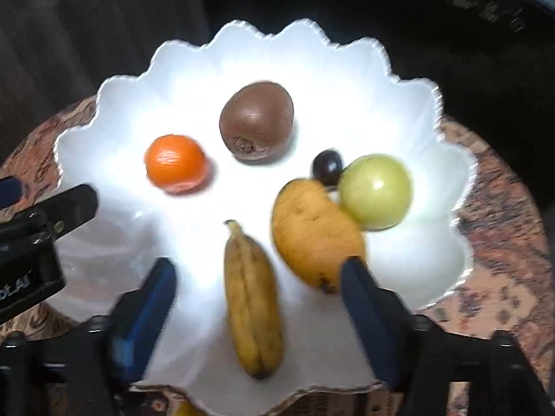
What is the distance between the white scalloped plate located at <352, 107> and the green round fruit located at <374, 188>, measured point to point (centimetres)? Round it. Close to 9 cm.
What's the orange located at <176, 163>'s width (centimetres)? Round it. Just about 4 cm.
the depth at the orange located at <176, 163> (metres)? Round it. 0.21 m or so.
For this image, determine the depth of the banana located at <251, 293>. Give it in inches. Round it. Somewhere near 6 in.
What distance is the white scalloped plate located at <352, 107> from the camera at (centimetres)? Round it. The camera is 24 cm from the white scalloped plate located at <352, 107>.
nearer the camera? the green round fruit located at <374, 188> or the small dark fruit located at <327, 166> The green round fruit is nearer the lens.
